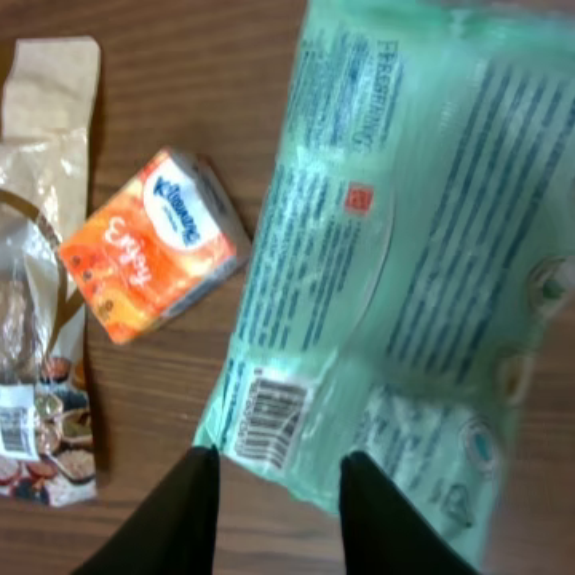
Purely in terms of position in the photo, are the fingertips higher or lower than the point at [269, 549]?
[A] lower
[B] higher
B
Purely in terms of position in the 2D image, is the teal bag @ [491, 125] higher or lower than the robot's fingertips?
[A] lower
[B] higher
B
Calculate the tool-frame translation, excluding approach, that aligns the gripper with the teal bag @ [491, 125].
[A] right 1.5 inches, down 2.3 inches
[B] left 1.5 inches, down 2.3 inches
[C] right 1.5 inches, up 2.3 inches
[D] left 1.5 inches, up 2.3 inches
C
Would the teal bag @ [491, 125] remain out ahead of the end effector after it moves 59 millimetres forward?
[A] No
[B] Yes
A
